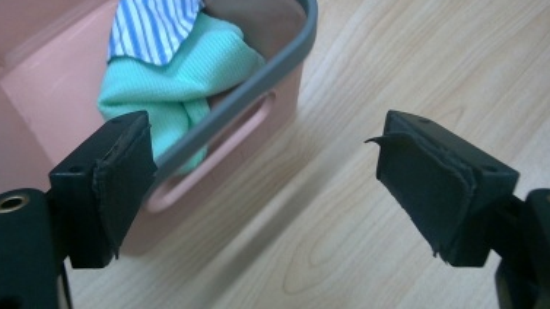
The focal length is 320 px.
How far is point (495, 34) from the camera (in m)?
0.246
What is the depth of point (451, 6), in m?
0.264
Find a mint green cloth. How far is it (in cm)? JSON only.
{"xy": [167, 89], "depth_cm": 19.5}
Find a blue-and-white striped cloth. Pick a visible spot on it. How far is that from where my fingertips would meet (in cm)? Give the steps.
Where the fingertips would meet: at (270, 155), depth ≈ 11.4 cm
Blue-and-white striped cloth: at (158, 8), depth ≈ 23.4 cm
Forward = object depth - fingertip depth = 23.4 - 11.4 = 12.0 cm
Right of the fingertips ≈ -7.3 cm
Down from the fingertips ≈ -10.1 cm
Distance = sqrt(forward^2 + right^2 + down^2) = sqrt(12.0^2 + (-7.3)^2 + (-10.1)^2) = 17.3 cm
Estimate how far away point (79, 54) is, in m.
0.293
